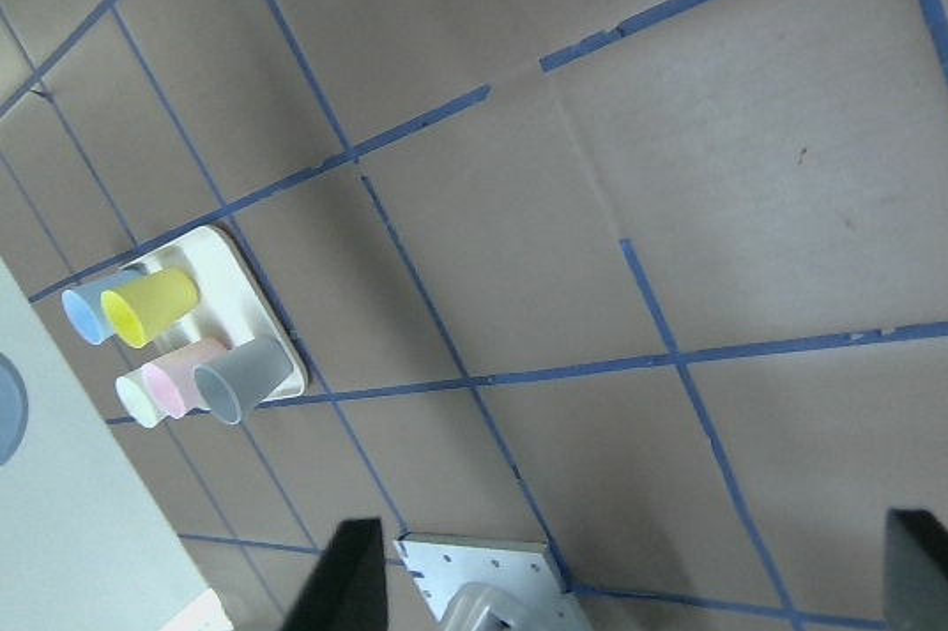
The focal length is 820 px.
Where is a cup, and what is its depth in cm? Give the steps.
Pixel: (234, 382)
Endpoints: (205, 400), (289, 359)
Size in the image = sqrt((289 - 205)^2 + (400 - 359)^2) = 93 px
Actual size ≈ 10.3 cm
Depth = focal length * actual size / size in the image = 820 * 10.3 / 93 = 90.8 cm
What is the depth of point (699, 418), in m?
0.63
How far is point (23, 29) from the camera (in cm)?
95.7
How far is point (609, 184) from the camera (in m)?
0.58
